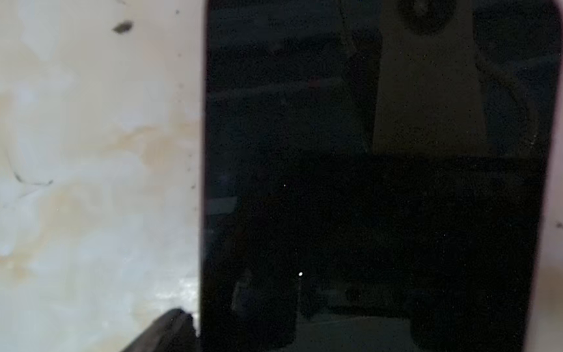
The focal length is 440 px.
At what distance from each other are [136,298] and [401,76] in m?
0.083

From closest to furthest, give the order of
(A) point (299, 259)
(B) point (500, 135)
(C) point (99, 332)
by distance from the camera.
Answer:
(B) point (500, 135) < (A) point (299, 259) < (C) point (99, 332)

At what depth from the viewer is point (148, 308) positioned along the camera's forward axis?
0.125 meters

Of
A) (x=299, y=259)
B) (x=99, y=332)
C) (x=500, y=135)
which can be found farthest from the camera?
(x=99, y=332)

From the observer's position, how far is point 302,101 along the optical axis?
89 mm

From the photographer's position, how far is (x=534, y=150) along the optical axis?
0.078 meters

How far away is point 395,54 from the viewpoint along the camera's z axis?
0.080 m

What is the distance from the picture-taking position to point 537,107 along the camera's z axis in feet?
0.245

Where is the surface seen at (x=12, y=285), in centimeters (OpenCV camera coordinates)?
(-6.2, 2.2, 13.3)

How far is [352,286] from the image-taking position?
0.323ft

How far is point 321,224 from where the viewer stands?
0.096m

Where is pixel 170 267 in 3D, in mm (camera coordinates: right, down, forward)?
(-24, 19, 120)

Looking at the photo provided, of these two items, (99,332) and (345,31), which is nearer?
(345,31)

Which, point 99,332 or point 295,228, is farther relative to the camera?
point 99,332

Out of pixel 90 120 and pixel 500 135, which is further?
pixel 90 120

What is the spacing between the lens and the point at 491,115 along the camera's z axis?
0.078 metres

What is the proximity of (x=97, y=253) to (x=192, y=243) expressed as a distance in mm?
23

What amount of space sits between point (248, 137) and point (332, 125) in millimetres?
17

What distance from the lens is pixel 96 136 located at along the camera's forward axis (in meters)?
0.115

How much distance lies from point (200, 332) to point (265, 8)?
6.8 centimetres

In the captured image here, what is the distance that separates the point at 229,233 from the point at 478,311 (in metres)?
0.055

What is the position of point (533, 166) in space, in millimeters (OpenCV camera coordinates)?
(49, -1, 79)

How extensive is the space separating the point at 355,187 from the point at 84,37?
0.223 feet
